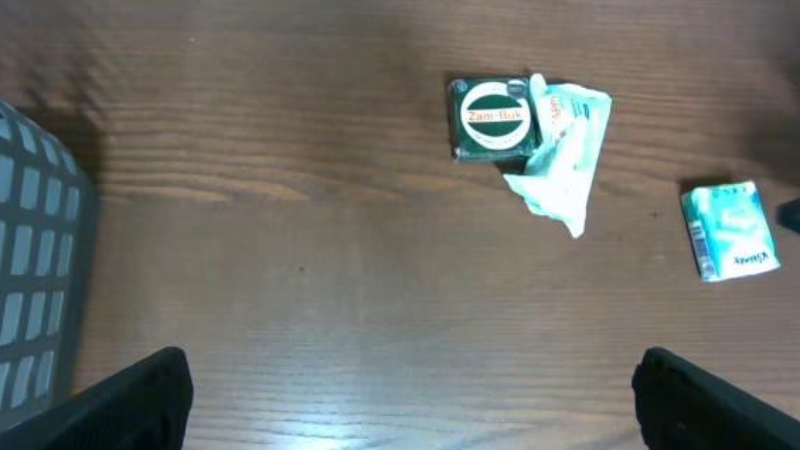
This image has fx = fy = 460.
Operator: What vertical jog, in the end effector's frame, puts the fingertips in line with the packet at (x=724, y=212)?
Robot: The gripper's vertical error to the packet at (x=724, y=212), expressed in its own frame, is 91 millimeters down.
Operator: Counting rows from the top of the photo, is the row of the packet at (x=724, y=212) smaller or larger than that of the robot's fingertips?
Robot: The row number is smaller for the packet at (x=724, y=212).
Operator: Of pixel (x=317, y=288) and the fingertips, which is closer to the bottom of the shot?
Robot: The fingertips are closer to the bottom edge than pixel (x=317, y=288).
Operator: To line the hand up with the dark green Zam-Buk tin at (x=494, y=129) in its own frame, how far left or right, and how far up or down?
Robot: Move 67 millimeters to the right and 27 millimeters down.
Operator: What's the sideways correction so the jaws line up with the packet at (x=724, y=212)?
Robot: Probably 257 millimeters to the right.
